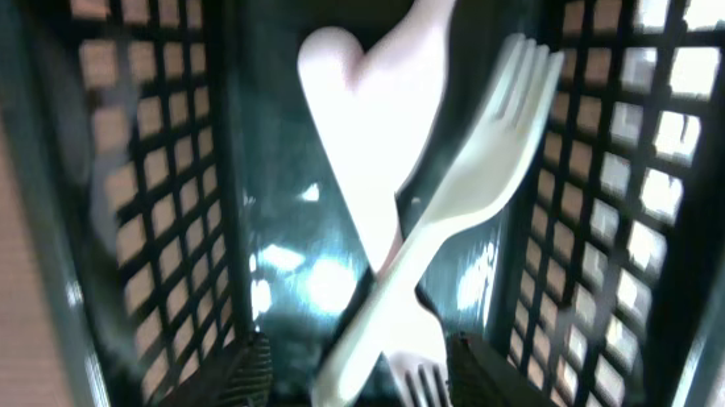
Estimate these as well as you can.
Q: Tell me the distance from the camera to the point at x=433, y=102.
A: 14 cm.
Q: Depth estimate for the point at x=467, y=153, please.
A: 15 cm.
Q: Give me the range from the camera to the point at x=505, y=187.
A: 15 cm.
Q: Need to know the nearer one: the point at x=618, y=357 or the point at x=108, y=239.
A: The point at x=108, y=239.
